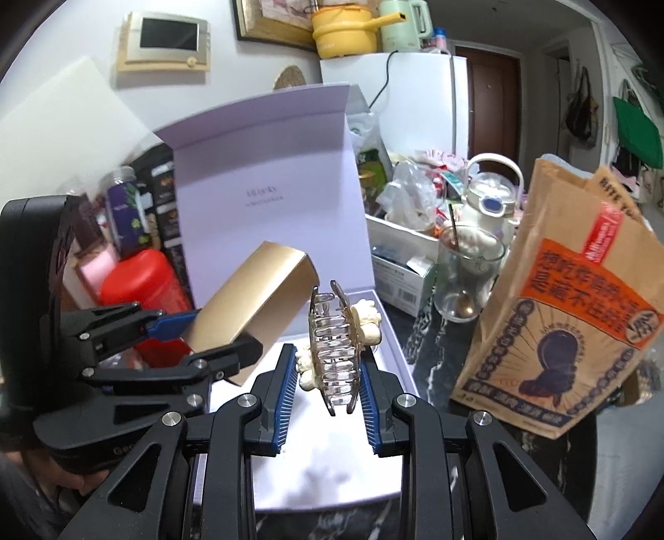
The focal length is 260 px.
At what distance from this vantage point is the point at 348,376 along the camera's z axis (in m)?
0.100

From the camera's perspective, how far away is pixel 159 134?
20.9 centimetres

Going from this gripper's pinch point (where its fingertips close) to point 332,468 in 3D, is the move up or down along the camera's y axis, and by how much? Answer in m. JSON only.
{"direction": "down", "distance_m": 0.136}

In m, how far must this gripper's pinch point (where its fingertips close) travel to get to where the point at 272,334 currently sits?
0.052

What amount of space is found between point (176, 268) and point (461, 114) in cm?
88.9

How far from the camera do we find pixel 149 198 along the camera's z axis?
0.275 meters

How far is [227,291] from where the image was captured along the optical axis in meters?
0.169

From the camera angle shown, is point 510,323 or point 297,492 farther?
point 297,492

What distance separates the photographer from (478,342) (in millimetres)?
237

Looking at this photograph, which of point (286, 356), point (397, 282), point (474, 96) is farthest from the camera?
point (474, 96)

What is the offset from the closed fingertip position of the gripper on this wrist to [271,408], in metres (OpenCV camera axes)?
(-0.019, 0.004, -0.054)

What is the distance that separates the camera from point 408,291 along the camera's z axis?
31.7cm

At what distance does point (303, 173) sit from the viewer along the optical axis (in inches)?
10.60

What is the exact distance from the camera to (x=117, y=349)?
11.9cm

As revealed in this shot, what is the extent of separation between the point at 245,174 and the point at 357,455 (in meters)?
0.320

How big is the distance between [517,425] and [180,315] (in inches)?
12.93

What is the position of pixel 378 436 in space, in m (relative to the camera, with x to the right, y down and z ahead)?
(0.015, 0.046, 0.066)

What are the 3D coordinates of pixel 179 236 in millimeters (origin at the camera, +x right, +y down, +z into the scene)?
(-198, -63, 298)

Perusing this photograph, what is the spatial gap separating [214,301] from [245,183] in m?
0.163

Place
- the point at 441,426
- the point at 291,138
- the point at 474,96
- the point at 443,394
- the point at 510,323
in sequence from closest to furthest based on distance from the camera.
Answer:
the point at 441,426, the point at 510,323, the point at 443,394, the point at 291,138, the point at 474,96

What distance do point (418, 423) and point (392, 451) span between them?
12mm

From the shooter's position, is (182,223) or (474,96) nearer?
(182,223)

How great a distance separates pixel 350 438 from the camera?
217 millimetres

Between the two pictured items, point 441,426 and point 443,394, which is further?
point 443,394

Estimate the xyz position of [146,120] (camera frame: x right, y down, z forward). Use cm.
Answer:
(-34.4, -31.0, 32.0)

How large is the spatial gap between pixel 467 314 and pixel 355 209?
0.663ft

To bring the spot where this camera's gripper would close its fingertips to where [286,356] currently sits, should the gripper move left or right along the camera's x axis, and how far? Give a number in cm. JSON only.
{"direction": "left", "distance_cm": 1.8}
